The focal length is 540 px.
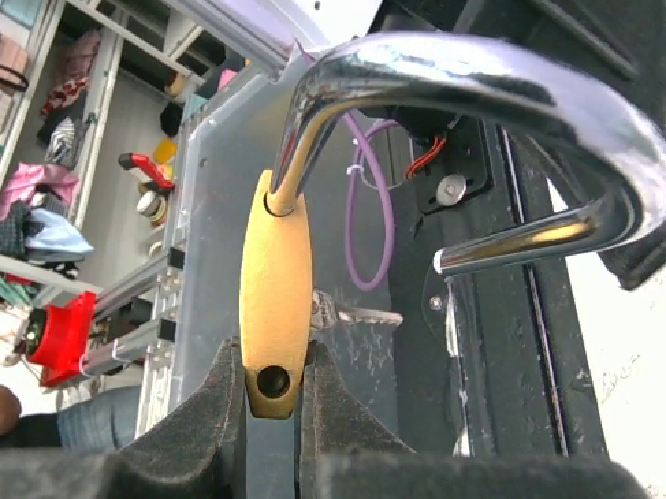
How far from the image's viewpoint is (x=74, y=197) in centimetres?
203.3

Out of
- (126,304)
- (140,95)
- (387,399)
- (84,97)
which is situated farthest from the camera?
(140,95)

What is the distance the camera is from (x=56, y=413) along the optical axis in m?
1.055

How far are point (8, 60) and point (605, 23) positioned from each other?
2435mm

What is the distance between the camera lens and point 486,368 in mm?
400

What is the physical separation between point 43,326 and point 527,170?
0.847 m

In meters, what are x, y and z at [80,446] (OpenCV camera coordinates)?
(-0.490, 0.381, 0.990)

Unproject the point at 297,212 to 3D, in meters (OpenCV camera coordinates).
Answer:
(-0.008, -0.008, 0.121)

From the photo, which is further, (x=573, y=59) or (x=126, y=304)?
(x=126, y=304)

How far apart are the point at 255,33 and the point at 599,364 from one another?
60.4 cm

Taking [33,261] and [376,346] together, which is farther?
[33,261]

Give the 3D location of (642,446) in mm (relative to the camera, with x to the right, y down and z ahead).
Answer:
(181, 115, 312)

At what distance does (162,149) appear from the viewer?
9.170 feet

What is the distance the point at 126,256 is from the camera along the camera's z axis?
2.360 m

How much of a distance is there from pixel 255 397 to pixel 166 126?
3040mm

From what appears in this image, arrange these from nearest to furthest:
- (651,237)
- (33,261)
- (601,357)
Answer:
(651,237)
(601,357)
(33,261)

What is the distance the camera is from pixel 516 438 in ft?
1.199

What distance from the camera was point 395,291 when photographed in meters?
0.486

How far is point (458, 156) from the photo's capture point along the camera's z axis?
48.5cm

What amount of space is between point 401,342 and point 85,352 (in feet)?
2.300

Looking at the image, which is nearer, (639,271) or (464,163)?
(639,271)

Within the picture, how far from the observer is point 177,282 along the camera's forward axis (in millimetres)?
804

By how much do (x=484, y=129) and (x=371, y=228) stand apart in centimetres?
14.0
